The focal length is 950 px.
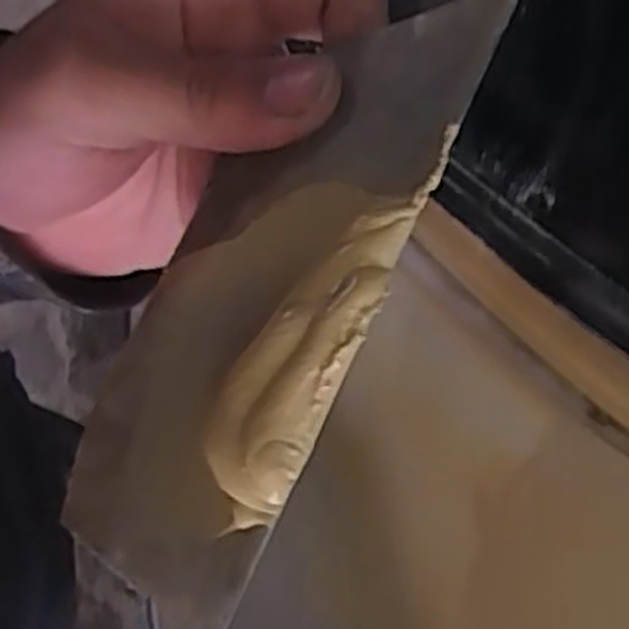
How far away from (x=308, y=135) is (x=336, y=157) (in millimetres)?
12

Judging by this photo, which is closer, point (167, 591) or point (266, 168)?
point (167, 591)

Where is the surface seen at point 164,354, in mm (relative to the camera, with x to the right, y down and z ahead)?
(-36, 9, 225)

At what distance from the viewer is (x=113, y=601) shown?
1.481m

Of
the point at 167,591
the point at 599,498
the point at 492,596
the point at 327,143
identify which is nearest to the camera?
the point at 167,591

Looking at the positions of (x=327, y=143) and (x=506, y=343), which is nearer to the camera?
(x=327, y=143)

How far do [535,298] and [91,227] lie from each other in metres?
0.127

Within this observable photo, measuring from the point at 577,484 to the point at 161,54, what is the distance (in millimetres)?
154

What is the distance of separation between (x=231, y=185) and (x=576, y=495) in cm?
12.2

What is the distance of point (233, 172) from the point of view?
0.778ft

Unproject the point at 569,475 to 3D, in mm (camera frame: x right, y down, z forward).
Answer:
(67, 42, 252)

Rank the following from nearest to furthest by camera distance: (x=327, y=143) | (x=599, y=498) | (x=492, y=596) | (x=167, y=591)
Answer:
(x=167, y=591) < (x=327, y=143) < (x=599, y=498) < (x=492, y=596)

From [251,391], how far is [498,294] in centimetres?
11.4

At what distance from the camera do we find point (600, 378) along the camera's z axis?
24.0 centimetres

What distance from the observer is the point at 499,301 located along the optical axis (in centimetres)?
27.4

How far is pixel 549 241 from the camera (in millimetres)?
266

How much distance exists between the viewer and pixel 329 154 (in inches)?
8.46

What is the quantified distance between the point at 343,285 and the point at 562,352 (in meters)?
0.091

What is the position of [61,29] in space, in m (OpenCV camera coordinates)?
(-0.062, -0.070, 0.229)

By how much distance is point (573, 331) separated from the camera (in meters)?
0.247

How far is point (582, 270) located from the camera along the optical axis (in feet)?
0.831

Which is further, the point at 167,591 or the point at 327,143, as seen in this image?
the point at 327,143

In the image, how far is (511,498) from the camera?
267mm
